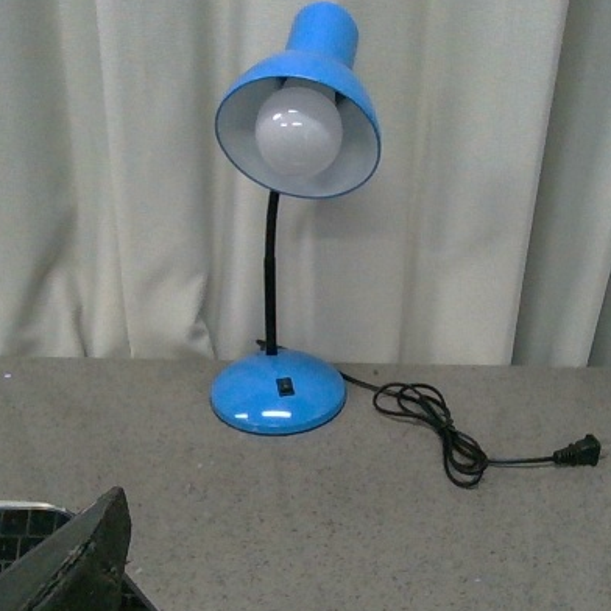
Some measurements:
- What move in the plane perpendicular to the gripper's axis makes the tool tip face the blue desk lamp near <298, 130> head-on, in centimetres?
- left by 2.5 cm, then up by 0.1 cm
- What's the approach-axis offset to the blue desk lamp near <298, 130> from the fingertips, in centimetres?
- 34.4 cm
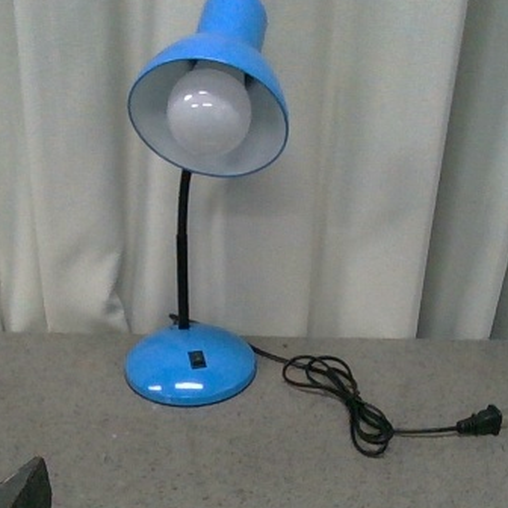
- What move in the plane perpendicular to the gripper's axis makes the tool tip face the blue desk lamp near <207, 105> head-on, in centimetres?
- left by 2.9 cm, then up by 0.4 cm
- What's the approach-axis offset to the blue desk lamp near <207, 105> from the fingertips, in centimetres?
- 34.6 cm
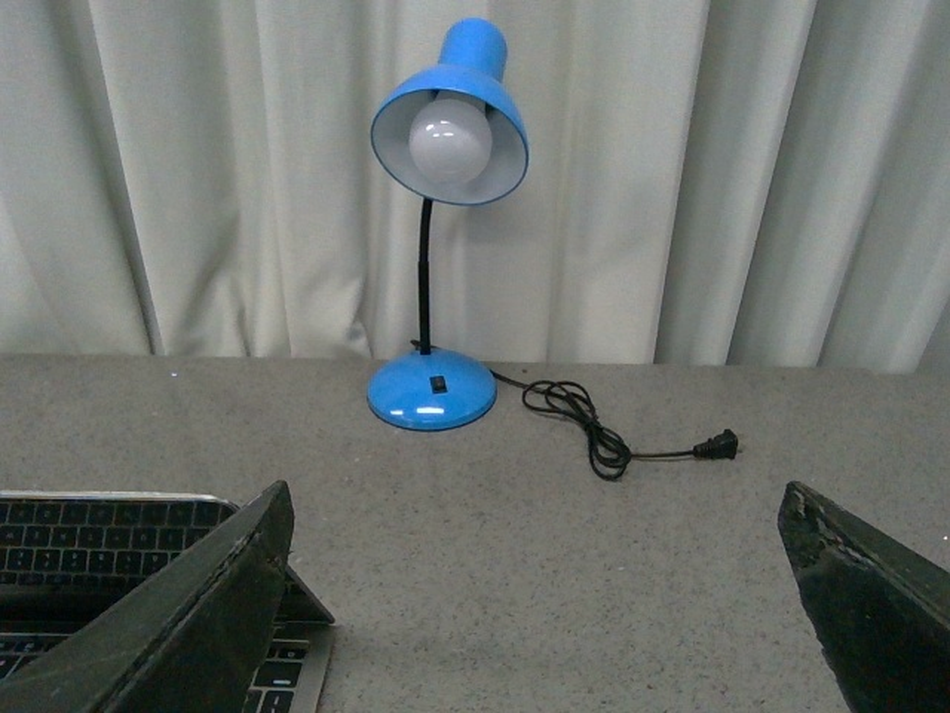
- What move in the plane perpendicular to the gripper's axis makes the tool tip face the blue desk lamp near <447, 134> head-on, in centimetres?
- left by 2.9 cm, then up by 0.4 cm
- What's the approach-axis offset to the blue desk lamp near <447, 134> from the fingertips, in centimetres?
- 34.6 cm
